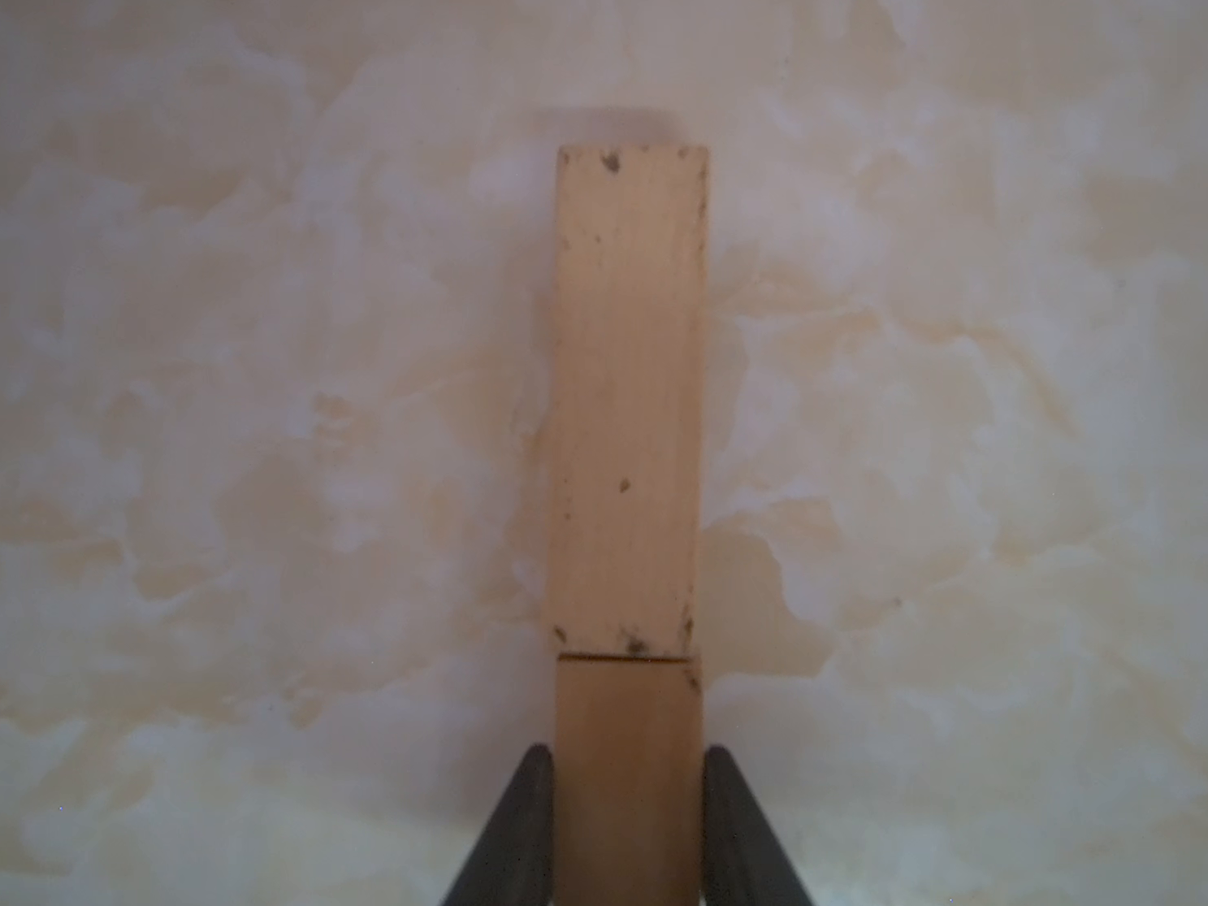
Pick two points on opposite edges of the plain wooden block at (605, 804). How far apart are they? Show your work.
Physical size ≈ 2.2 cm
Edges: (554, 804), (701, 805)
Size in the image = √((701 − 554)² + (805 − 804)²) = 147 px
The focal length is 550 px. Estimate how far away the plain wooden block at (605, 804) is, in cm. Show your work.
Depth = focal length × physical size ÷ size in the image = 550 × 2.2 ÷ 147 = 8.2 cm
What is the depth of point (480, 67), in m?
0.101
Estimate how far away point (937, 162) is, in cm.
9.7
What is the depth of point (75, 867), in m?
0.105
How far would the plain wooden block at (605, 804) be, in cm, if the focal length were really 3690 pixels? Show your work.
Depth = focal length × physical size ÷ size in the image = 3690 × 2.2 ÷ 147 = 55.2 cm
